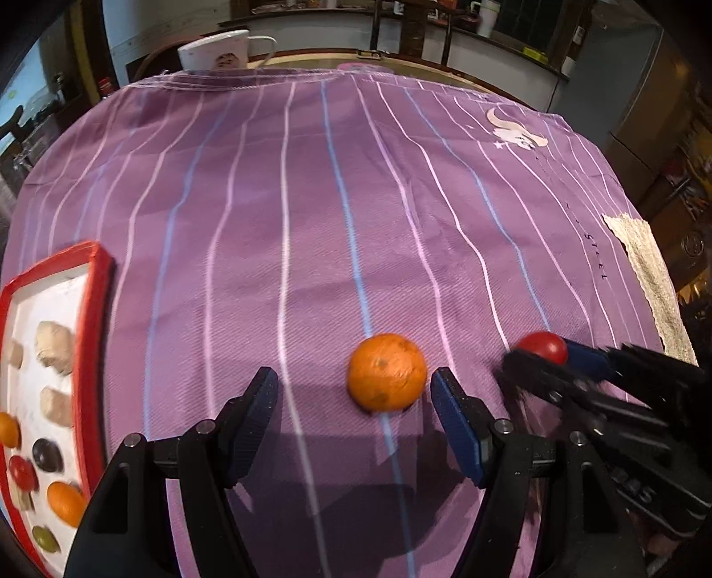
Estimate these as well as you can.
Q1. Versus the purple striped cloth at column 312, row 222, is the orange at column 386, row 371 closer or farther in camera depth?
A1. Closer.

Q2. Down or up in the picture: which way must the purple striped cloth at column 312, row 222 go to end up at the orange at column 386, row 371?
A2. Down.

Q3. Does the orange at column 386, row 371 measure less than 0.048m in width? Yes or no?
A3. Yes.

